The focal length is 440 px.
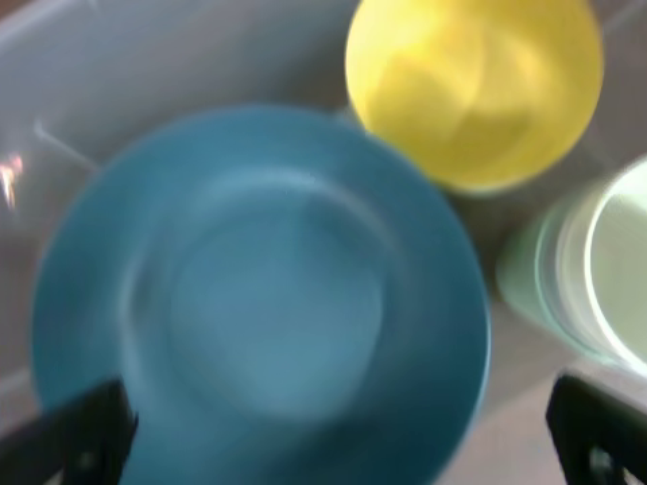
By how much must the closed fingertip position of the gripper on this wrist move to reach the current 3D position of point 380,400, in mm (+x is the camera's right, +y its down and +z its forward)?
(27, 51, 138)

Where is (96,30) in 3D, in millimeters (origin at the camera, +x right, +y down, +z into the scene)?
(-147, -138, 290)

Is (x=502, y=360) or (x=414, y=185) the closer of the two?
(x=414, y=185)

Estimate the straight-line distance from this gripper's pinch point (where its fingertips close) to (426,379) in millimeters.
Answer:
138

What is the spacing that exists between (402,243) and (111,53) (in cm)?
22.4

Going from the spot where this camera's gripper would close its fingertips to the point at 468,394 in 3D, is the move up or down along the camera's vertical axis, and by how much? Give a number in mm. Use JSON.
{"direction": "down", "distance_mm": 35}

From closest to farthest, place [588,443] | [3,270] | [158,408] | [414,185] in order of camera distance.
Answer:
[588,443] → [414,185] → [158,408] → [3,270]

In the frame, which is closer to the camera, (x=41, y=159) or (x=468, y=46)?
(x=468, y=46)

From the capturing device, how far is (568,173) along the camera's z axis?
26.2cm

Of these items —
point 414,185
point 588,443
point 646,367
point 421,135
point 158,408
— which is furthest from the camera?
point 421,135

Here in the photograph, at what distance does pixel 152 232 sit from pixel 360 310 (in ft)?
0.39

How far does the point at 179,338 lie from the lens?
24.4 cm

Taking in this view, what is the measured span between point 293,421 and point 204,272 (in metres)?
0.10

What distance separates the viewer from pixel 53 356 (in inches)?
7.99

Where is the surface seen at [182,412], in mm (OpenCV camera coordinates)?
(-75, 91, 236)

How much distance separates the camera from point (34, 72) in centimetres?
29.2

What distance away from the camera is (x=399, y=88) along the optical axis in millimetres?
255

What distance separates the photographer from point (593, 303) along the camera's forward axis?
0.14 m

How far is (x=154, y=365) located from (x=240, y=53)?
0.641 feet

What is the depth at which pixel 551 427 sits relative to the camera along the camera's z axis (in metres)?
0.09

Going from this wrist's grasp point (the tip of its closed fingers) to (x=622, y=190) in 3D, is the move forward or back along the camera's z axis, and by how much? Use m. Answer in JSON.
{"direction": "forward", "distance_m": 0.042}

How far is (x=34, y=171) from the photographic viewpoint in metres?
0.29

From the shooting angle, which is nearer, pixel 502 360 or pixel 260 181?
pixel 260 181

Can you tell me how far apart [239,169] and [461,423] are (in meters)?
0.16

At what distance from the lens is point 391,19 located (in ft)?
0.74

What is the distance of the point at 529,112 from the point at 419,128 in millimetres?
63

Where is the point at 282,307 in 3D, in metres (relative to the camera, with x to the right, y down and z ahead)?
(-0.023, 0.036, 0.246)
